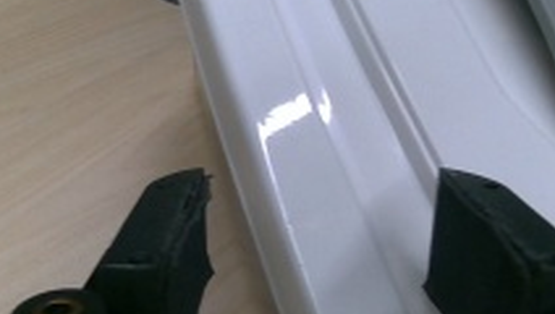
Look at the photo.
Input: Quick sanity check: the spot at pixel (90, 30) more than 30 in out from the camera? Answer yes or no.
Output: no
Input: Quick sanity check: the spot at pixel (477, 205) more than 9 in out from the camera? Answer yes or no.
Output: no
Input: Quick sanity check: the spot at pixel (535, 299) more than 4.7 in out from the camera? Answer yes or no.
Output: no
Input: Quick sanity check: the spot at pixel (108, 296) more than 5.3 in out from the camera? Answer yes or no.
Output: no
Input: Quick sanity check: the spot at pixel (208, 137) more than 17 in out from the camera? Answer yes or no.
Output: no
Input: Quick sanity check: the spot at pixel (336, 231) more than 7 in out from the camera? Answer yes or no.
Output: no
